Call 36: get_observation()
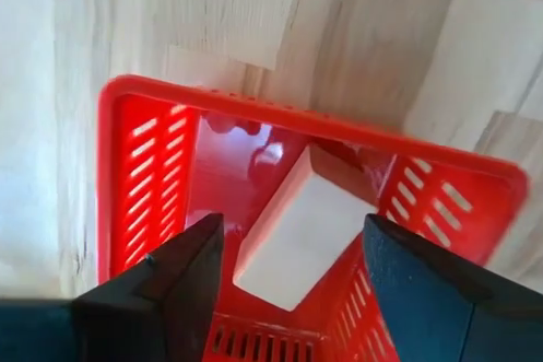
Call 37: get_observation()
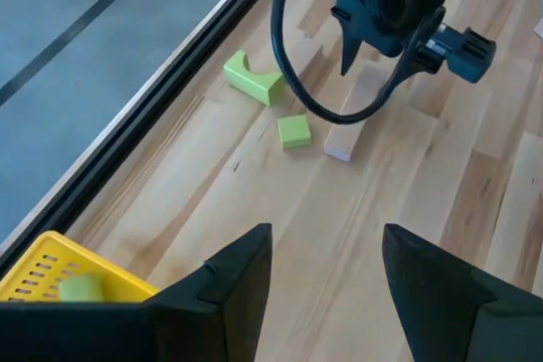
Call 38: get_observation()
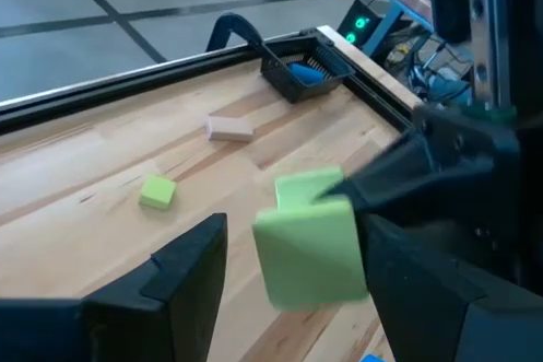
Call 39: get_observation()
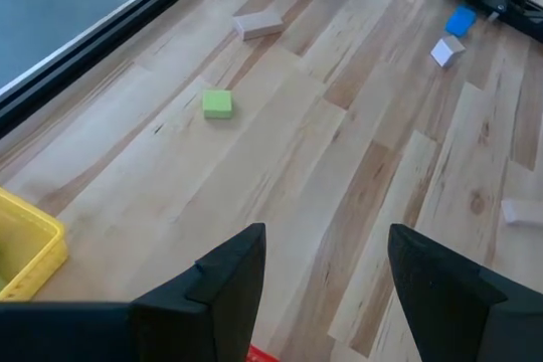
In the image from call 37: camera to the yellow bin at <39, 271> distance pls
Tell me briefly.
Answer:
Roughly 253 mm from the viewpoint.
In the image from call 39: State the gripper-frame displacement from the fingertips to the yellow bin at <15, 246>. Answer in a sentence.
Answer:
The fingertips need to go 253 mm to the left, 87 mm down and 140 mm forward.
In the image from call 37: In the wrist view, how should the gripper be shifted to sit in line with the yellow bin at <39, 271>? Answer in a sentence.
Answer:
218 mm to the left and 96 mm down should do it.
